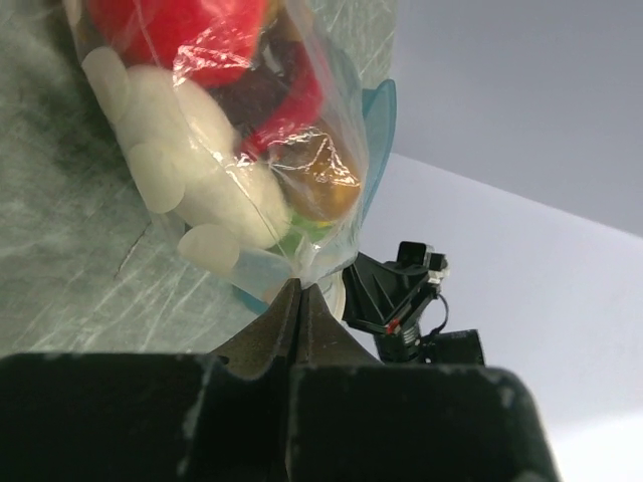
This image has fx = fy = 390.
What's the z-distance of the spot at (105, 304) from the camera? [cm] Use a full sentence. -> The spot at (105, 304) has a depth from the camera of 27.6cm.
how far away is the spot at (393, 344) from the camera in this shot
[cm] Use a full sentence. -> From the lens, the spot at (393, 344) is about 44.0cm away.
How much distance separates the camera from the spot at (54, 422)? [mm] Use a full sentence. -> The spot at (54, 422) is at a depth of 30mm.
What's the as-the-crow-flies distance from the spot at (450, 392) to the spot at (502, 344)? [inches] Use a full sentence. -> The straight-line distance between the spot at (450, 392) and the spot at (502, 344) is 36.3in.
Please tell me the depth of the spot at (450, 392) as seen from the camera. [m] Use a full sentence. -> Measured from the camera, the spot at (450, 392) is 0.032m away.
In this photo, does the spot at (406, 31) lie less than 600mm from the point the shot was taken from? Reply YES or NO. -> NO
